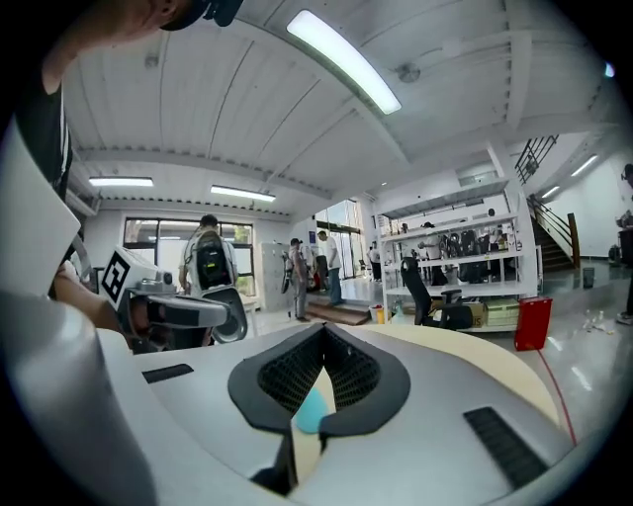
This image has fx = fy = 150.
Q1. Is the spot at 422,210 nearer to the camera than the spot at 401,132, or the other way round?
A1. spot at 401,132

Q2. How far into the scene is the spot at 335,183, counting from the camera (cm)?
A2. 313

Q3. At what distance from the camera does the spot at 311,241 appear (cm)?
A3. 529

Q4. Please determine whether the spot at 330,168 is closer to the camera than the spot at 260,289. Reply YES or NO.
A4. YES

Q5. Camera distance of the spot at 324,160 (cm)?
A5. 234

